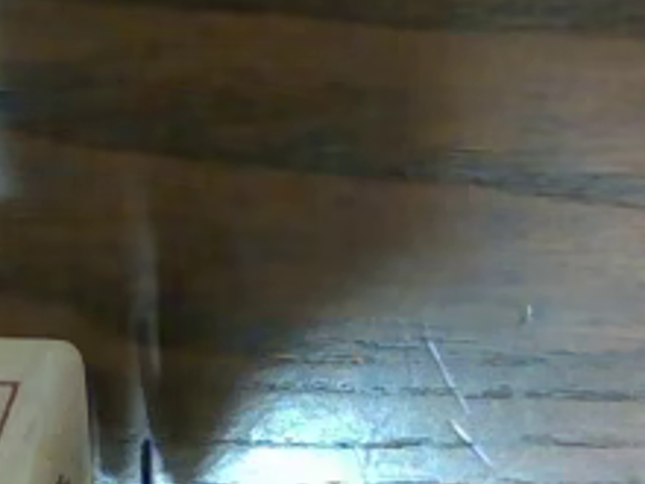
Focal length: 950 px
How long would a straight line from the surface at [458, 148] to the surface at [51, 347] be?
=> 43 mm
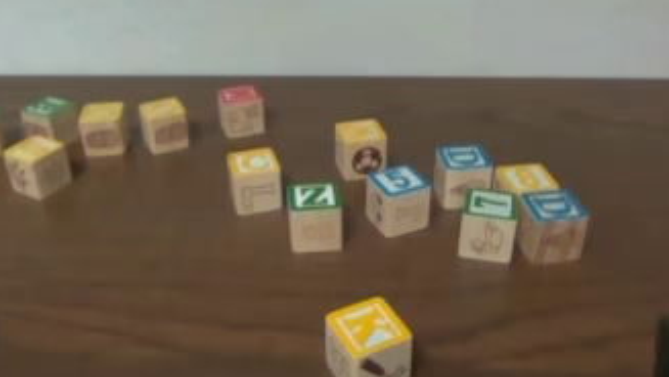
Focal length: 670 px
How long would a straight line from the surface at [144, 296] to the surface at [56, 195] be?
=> 134 mm
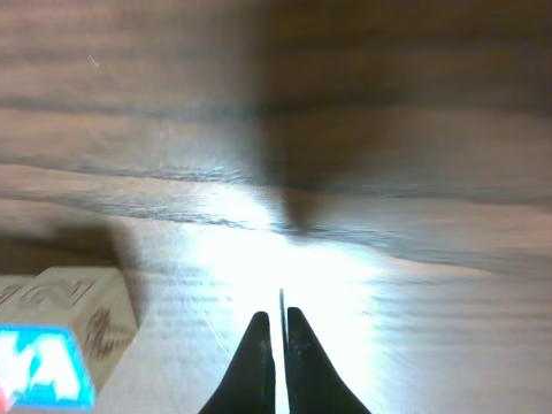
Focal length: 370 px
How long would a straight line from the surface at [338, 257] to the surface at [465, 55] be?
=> 63 mm
